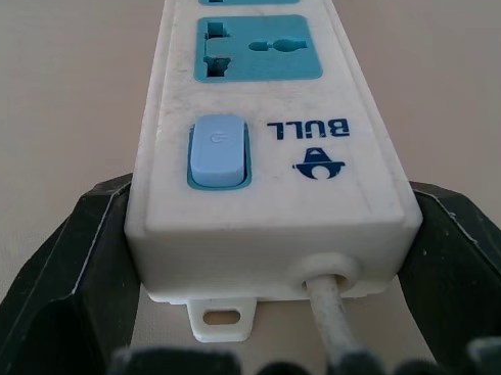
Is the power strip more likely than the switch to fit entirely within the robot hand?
no
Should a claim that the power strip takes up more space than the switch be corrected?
no
